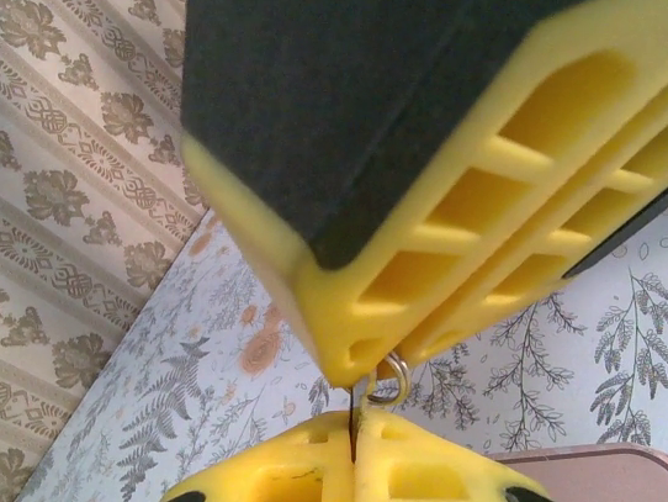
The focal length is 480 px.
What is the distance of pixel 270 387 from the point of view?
1.222ft

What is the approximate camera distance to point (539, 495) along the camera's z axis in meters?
0.061

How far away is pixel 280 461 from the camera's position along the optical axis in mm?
71

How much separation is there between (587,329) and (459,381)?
7.6cm

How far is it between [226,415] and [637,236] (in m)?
0.317

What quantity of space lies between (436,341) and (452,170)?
40mm

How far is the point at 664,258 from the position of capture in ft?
0.812

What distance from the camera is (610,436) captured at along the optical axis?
211 millimetres

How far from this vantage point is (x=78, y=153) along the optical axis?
587 mm

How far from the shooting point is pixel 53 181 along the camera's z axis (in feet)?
1.856

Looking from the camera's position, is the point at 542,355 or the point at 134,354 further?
the point at 134,354

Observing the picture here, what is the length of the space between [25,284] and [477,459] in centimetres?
59.1

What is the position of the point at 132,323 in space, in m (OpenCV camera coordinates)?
(-0.256, 0.093, 0.614)

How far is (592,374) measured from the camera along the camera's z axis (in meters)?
0.233

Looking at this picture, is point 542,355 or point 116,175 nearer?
point 542,355

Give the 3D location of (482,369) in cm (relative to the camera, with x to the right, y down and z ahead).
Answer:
(8.5, 6.8, 27.2)

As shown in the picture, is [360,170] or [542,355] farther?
[542,355]
